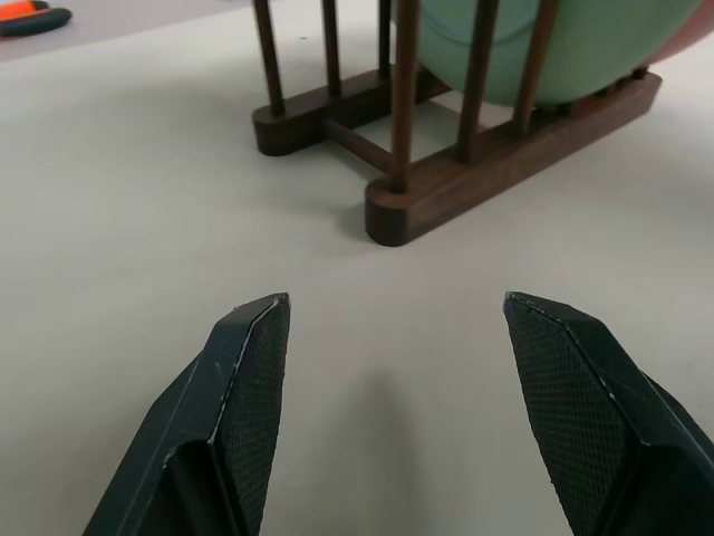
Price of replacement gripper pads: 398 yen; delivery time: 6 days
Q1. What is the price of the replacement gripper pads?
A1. 398 yen

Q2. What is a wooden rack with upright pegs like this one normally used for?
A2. holding dishes upright

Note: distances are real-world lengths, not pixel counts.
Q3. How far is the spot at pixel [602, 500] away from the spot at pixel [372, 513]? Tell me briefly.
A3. 5.5 centimeters or so.

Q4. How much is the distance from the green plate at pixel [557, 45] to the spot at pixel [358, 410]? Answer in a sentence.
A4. I get 16.4 centimeters.

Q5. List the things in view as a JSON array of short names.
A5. ["wooden rack", "green dish", "pink dish", "orange and black object", "white table", "gripper fingers"]

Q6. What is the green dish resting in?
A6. the dark wooden rack

